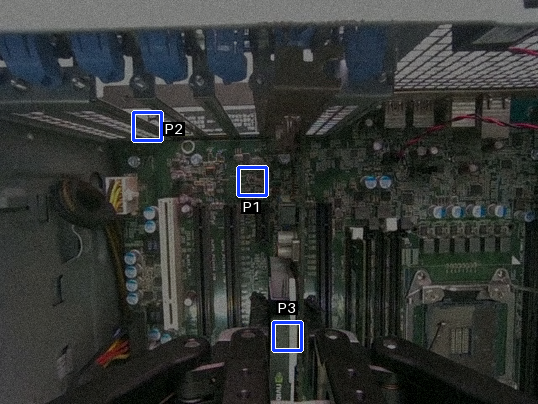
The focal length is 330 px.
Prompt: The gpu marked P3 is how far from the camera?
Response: 12.8 centimeters

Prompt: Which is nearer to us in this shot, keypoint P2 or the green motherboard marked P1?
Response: keypoint P2

